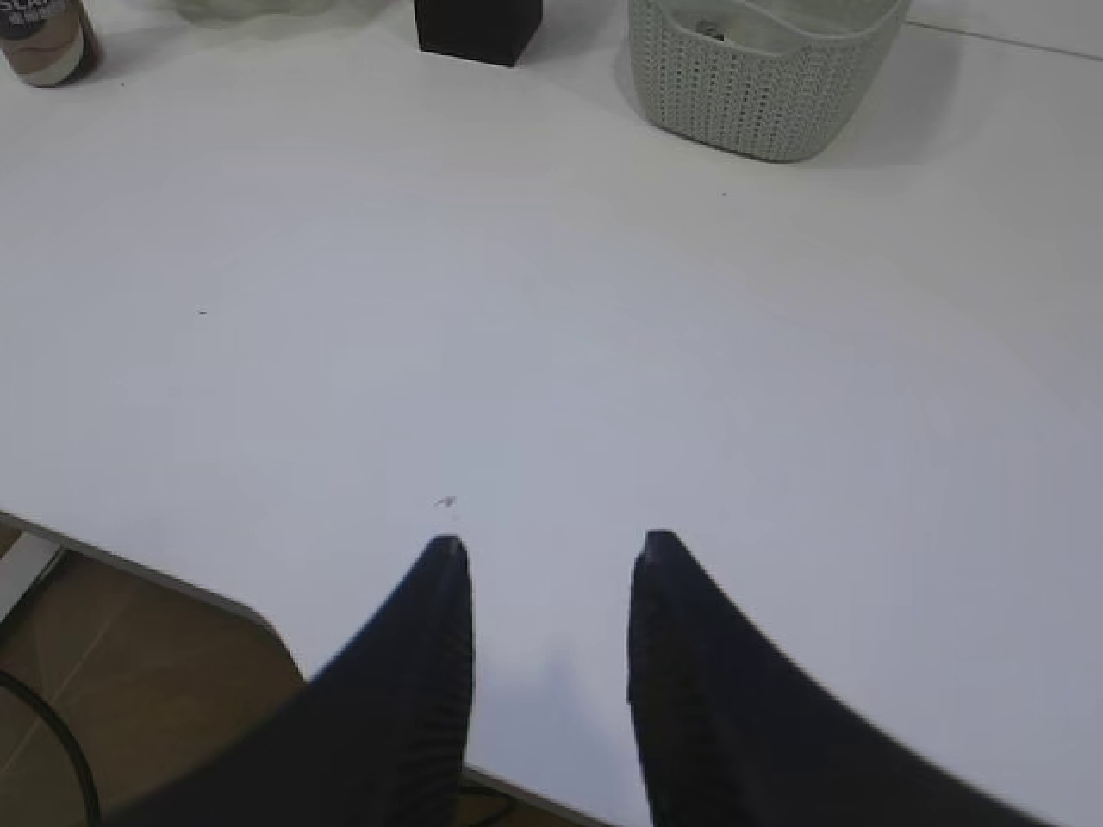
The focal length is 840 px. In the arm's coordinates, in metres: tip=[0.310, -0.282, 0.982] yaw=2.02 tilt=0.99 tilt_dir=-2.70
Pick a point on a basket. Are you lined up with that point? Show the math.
Basket: at (760, 78)
Spot straight below the gripper: (533, 773)
Gap right in the image ≈ 0.130 m
Gap up in the image ≈ 0.350 m
Image right, in the arm's axes = (cos(yaw), sin(yaw)) = (cos(2.02), sin(2.02)) = (-0.434, 0.901)
Image up, in the arm's axes = (-sin(yaw), cos(yaw)) = (-0.901, -0.434)
Move = gap right × image right + gap up × image up = 0.130 × (-0.434, 0.901) + 0.350 × (-0.901, -0.434) = (-0.372, -0.035) m
New position = tip + move = (0.310, -0.282) + (-0.372, -0.035) = (-0.062, -0.317) m
Distance to move = √((-0.372)² + (-0.035)²) = 0.374 m
Lined up (within 0.02 m)? 0.374 ≥ 0.02, so no
